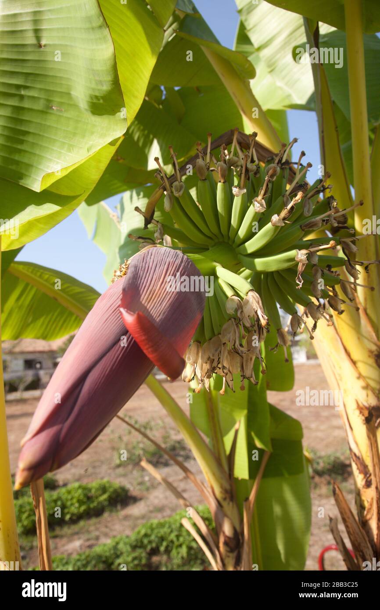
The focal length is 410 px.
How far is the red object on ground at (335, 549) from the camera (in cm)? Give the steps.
Edge pixels: (317, 565), (352, 550)
Physical size ≈ 15.9 cm
Size in pixels = √((352 - 317)² + (565 - 550)²) = 38 px
Depth = focal length · physical size / size in pixels = 410 · 15.9 / 38 = 171.6 cm
